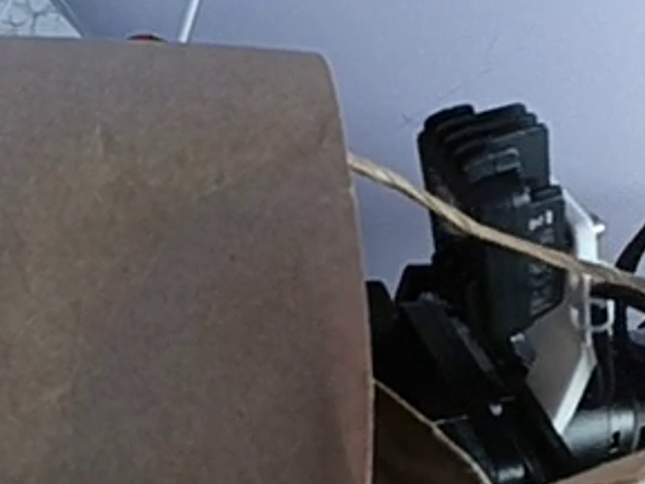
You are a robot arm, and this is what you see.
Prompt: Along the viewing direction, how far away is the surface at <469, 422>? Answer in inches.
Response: The depth is 7.6 inches.

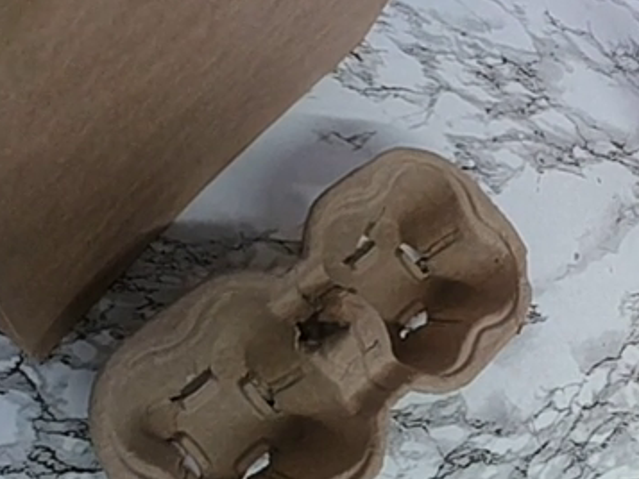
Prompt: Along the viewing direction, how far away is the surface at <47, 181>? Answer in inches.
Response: The depth is 5.3 inches.

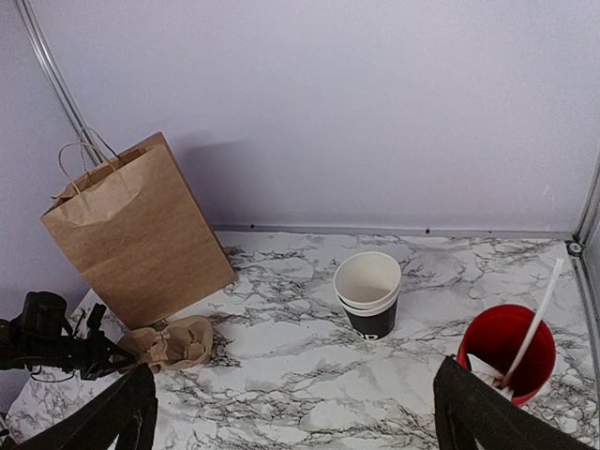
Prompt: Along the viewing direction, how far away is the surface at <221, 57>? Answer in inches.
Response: The depth is 20.9 inches.

